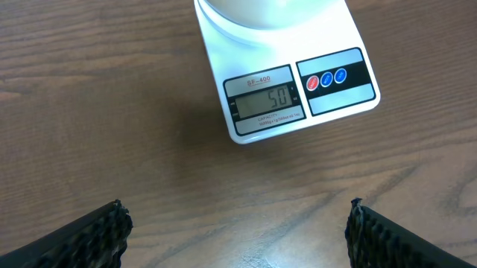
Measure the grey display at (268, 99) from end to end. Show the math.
Real size ≈ 5.1 cm
Edge pixels: (237, 108), (289, 94)
Apparent size = sqrt((289 - 237)^2 + (108 - 94)^2) = 54 px
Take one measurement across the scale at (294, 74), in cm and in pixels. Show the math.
Real size ≈ 14.9 cm
Edge pixels: (213, 74), (358, 34)
Apparent size = sqrt((358 - 213)^2 + (74 - 34)^2) = 150 px
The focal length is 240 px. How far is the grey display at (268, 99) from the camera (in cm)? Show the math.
Distance from the camera = focal length * real size / apparent size = 240 * 5.1 / 54 = 22.7 cm
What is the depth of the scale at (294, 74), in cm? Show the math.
Distance from the camera = focal length * real size / apparent size = 240 * 14.9 / 150 = 23.8 cm
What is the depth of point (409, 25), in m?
0.266
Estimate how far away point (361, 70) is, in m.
0.233
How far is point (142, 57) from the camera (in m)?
0.254
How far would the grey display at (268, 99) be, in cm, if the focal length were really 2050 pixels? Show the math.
Distance from the camera = focal length * real size / apparent size = 2050 * 5.1 / 54 = 193.6 cm
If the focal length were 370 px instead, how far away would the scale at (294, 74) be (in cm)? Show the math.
Distance from the camera = focal length * real size / apparent size = 370 * 14.9 / 150 = 36.8 cm
